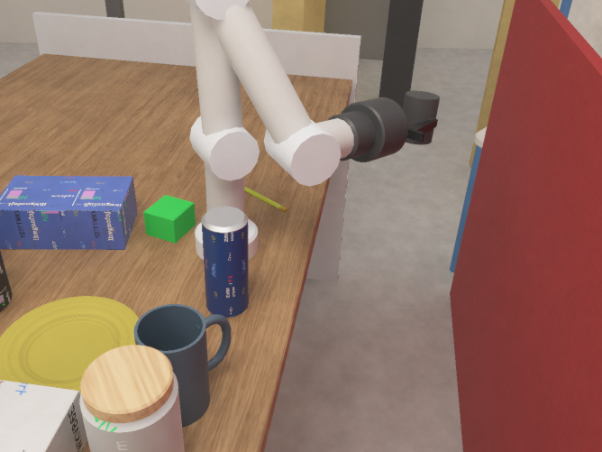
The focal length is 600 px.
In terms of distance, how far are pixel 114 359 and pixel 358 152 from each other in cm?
40.6

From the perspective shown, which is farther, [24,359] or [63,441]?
[24,359]

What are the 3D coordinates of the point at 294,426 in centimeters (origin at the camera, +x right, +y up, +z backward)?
(-1.6, -45.7, -137.6)

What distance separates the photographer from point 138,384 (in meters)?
0.493

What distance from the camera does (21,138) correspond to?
1129mm

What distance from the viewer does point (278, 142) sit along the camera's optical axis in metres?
0.705

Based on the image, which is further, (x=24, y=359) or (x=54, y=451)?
(x=24, y=359)

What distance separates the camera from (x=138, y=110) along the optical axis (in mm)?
1264

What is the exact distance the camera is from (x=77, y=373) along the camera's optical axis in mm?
645

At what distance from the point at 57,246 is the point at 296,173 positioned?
377 mm

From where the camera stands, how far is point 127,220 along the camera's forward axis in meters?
0.854

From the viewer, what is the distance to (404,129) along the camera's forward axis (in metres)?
0.807

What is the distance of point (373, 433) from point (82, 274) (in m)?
0.841

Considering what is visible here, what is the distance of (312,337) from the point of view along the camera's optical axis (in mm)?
1618

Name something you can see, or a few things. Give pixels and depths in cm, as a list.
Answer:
- cylinder (421, 111): 87.3 cm
- can (225, 261): 68.1 cm
- block (169, 218): 84.0 cm

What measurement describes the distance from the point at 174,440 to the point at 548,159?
0.717 m

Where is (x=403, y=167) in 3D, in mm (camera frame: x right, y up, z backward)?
(422, 243, -2475)
